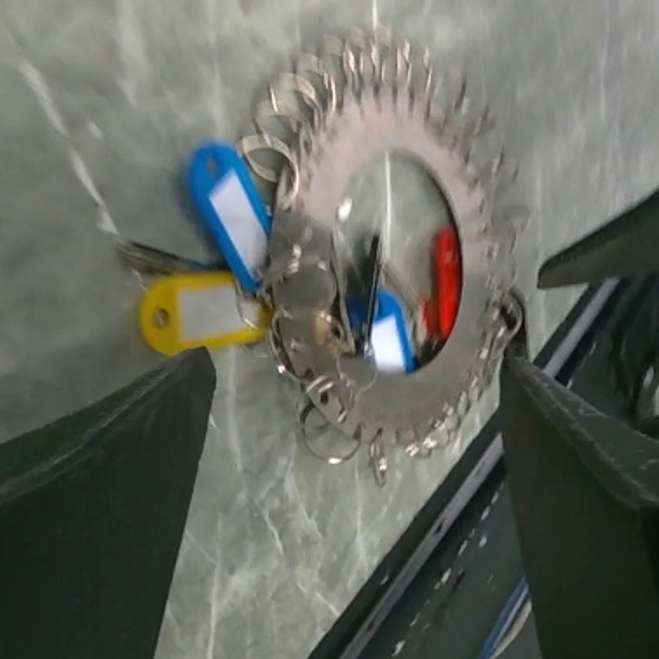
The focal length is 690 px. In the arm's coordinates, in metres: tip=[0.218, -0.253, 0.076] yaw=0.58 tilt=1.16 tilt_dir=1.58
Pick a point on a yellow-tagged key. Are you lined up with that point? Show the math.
Yellow-tagged key: at (187, 314)
Spot straight below the gripper: (172, 347)
Error right in the picture ≈ 0.005 m
Error up in the picture ≈ 0.008 m
Picture right, in the arm's axes = (cos(yaw), sin(yaw)) = (cos(0.58), sin(0.58)) = (0.836, 0.548)
Picture up, in the arm's axes = (-sin(yaw), cos(yaw)) = (-0.548, 0.836)
Move = error right × picture right + error up × picture up = 0.005 × (0.836, 0.548) + 0.008 × (-0.548, 0.836) = (0.000, 0.009) m
Target = tip + move = (0.218, -0.253) + (0.000, 0.009) = (0.218, -0.244) m
Distance to move = √(0.000² + 0.009²) = 0.009 m
Lined up (within 0.02 m)? 0.009 < 0.02, so yes
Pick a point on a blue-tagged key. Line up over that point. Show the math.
Blue-tagged key: at (229, 210)
Spot straight below the gripper: (172, 347)
Error right in the picture ≈ 0.013 m
Error up in the picture ≈ 0.039 m
Picture right, in the arm's axes = (cos(yaw), sin(yaw)) = (cos(0.58), sin(0.58)) = (0.836, 0.548)
Picture up, in the arm's axes = (-sin(yaw), cos(yaw)) = (-0.548, 0.836)
Move = error right × picture right + error up × picture up = 0.013 × (0.836, 0.548) + 0.039 × (-0.548, 0.836) = (-0.011, 0.040) m
Target = tip + move = (0.218, -0.253) + (-0.011, 0.040) = (0.207, -0.213) m
Distance to move = √((-0.011)² + 0.040²) = 0.041 m
Lined up already (within 0.02 m)? 0.041 ≥ 0.02, so no
